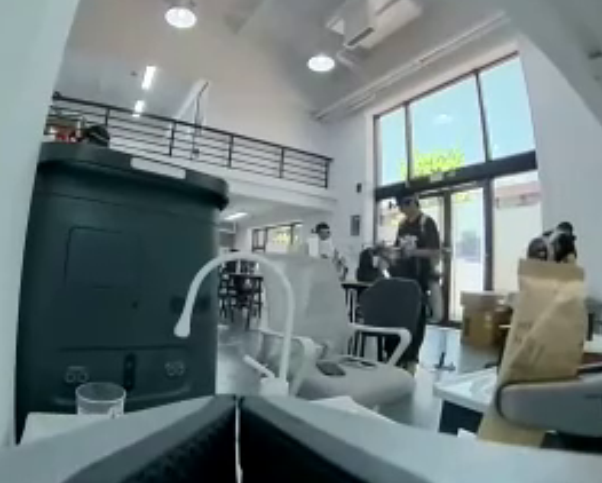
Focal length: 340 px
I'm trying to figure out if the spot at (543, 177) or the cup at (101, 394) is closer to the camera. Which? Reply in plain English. That's the cup at (101, 394).
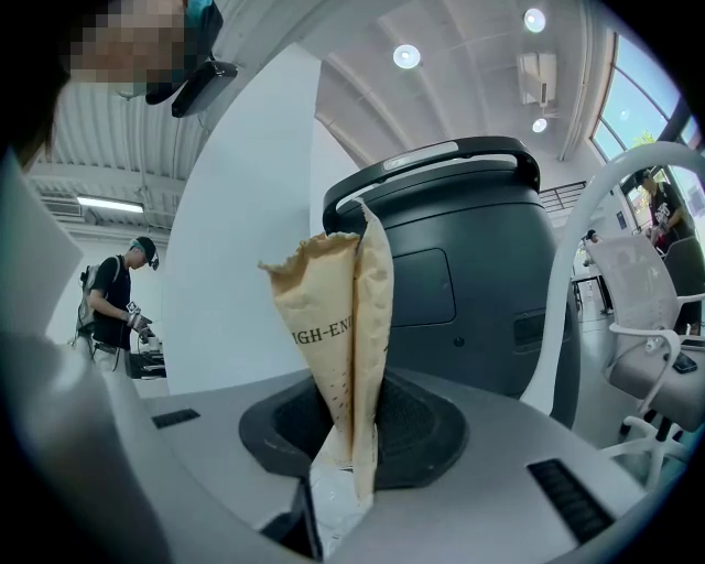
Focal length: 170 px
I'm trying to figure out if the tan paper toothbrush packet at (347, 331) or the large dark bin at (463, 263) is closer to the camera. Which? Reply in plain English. That's the tan paper toothbrush packet.
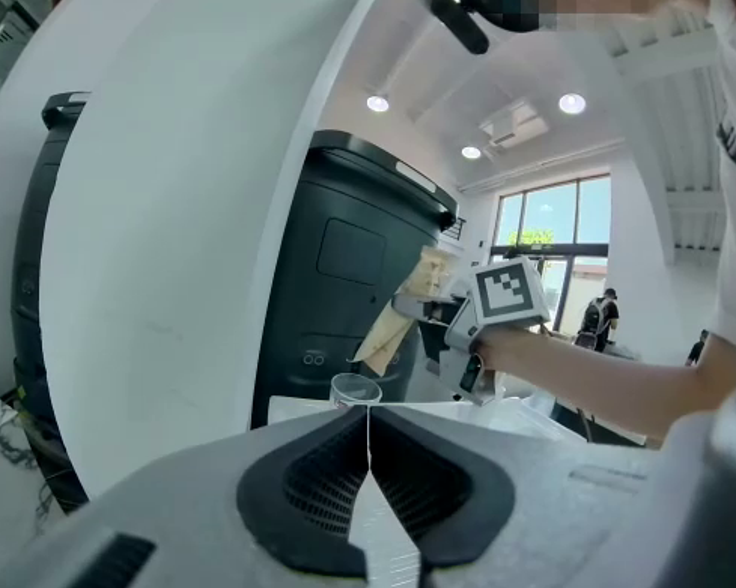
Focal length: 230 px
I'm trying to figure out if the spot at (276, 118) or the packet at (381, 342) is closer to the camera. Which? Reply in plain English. That's the spot at (276, 118).
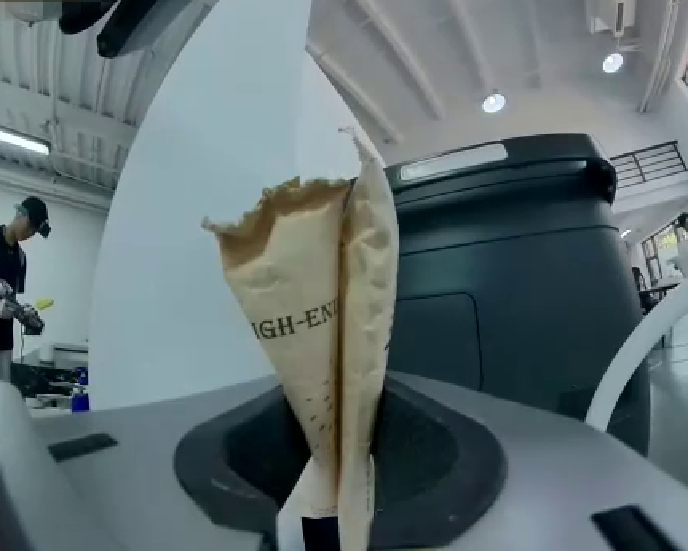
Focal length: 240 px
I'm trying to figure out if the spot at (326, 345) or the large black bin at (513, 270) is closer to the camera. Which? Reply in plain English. That's the spot at (326, 345).
